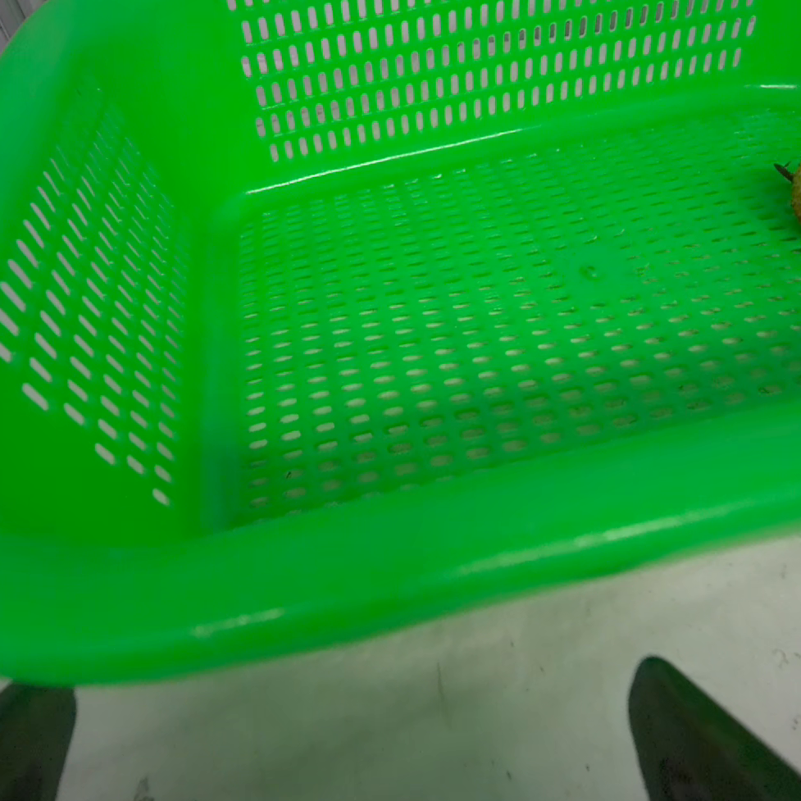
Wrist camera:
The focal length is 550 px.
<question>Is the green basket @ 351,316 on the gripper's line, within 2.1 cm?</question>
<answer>Yes</answer>
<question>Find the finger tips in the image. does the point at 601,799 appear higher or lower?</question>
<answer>Lower</answer>
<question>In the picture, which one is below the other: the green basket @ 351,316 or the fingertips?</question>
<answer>The fingertips</answer>
